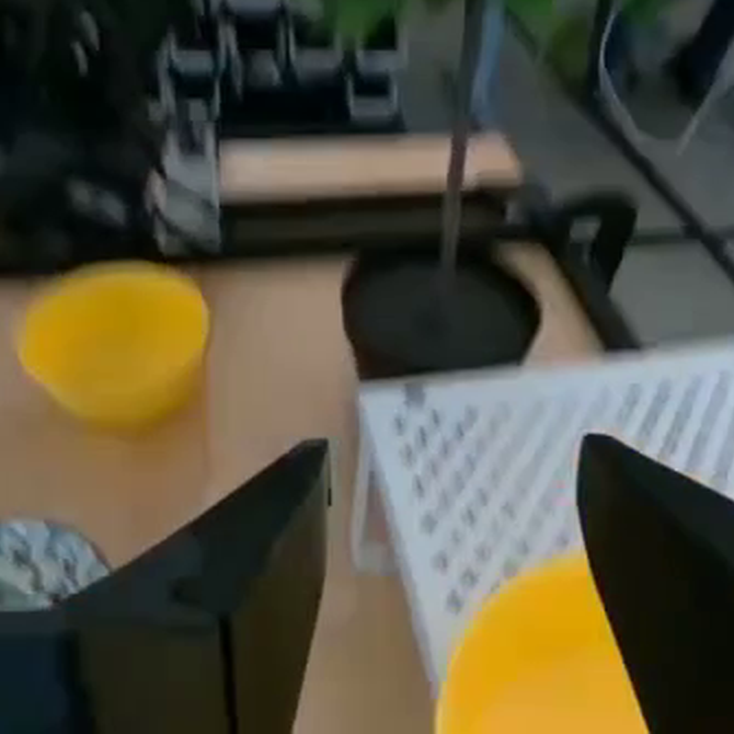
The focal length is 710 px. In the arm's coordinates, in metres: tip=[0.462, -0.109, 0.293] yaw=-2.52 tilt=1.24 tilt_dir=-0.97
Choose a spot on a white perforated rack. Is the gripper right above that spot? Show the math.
White perforated rack: pixel (719, 406)
Going straight down, the gripper lands: below the picture
Error right in the picture: about 0.155 m
Error up in the picture: about 0.161 m
Picture right, in the arm's axes = (cos(yaw), sin(yaw)) = (cos(-2.52), sin(-2.52)) = (-0.813, -0.582)
Picture up, in the arm's axes = (-sin(yaw), cos(yaw)) = (0.582, -0.813)
Move = error right * picture right + error up * picture up = 0.155 * (-0.813, -0.582) + 0.161 * (0.582, -0.813) = (-0.032, -0.221) m
Goal = tip + move = (0.462, -0.109) + (-0.032, -0.221) = (0.430, -0.330) m
Length of the move = sqrt((-0.032)^2 + (-0.221)^2) = 0.223 m
Lined up (within 0.02 m)? 0.223 >= 0.02, so no
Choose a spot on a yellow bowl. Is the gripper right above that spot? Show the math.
Yellow bowl: pixel (117, 325)
Going straight down, the gripper lands: below the picture
Error right in the picture: about -0.181 m
Error up in the picture: about 0.321 m
Picture right, in the arm's axes = (cos(yaw), sin(yaw)) = (cos(-2.52), sin(-2.52)) = (-0.813, -0.582)
Picture up, in the arm's axes = (-sin(yaw), cos(yaw)) = (0.582, -0.813)
Move = error right * picture right + error up * picture up = -0.181 * (-0.813, -0.582) + 0.321 * (0.582, -0.813) = (0.334, -0.156) m
Goal = tip + move = (0.462, -0.109) + (0.334, -0.156) = (0.796, -0.265) m
Length of the move = sqrt(0.334^2 + (-0.156)^2) = 0.369 m
Lined up (within 0.02 m)? 0.369 >= 0.02, so no
